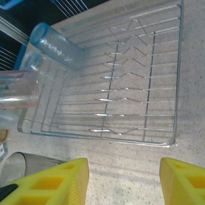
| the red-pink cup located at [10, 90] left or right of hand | left |
